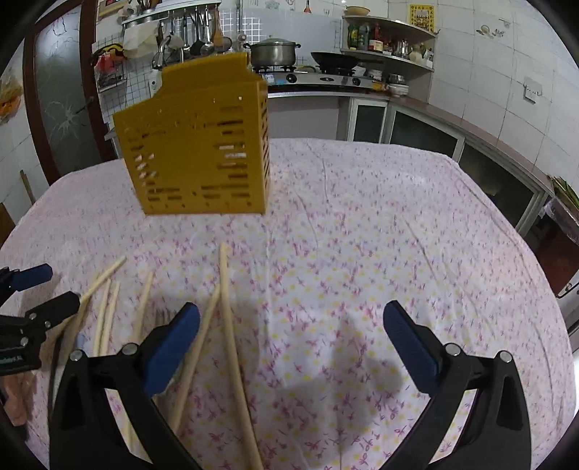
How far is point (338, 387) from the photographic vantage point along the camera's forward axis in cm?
10.8

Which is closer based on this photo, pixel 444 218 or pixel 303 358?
pixel 303 358

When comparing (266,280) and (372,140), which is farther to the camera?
(372,140)

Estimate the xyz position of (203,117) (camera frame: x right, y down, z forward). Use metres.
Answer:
(-0.073, -0.101, 0.157)

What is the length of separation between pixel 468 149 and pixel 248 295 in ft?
3.995

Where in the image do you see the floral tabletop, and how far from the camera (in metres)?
[362, 224], 0.212 metres

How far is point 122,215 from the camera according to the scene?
8.82 inches

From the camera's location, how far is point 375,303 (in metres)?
0.149

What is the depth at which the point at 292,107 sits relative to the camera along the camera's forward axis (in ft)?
3.196

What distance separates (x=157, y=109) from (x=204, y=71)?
3.25 inches

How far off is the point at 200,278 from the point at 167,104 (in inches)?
6.00

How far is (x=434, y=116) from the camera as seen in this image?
867 mm

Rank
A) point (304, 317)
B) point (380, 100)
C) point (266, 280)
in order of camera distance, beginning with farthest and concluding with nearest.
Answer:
1. point (380, 100)
2. point (266, 280)
3. point (304, 317)

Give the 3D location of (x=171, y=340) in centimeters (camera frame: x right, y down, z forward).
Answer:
(-4.9, 4.2, 7.5)

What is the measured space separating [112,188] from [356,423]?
425mm

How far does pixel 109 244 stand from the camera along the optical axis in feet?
0.621

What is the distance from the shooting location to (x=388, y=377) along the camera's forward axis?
11.0 centimetres

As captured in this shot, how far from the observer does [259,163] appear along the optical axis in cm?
19.0
